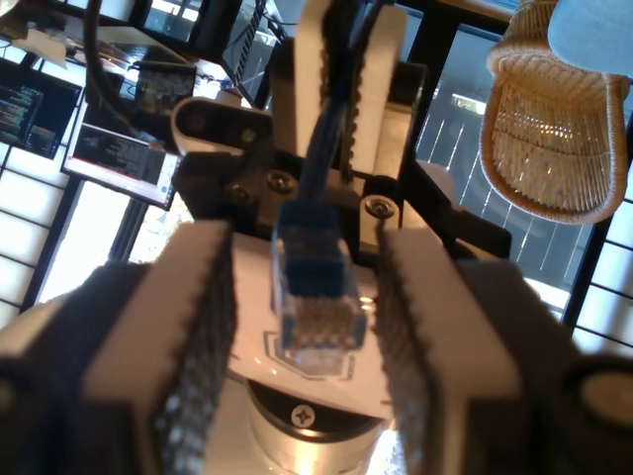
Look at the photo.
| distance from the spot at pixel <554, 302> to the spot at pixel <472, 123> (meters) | 0.81 |
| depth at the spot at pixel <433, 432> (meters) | 0.07 |
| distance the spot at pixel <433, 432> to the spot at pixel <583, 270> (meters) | 2.33 |
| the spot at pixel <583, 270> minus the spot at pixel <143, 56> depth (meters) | 0.41 |
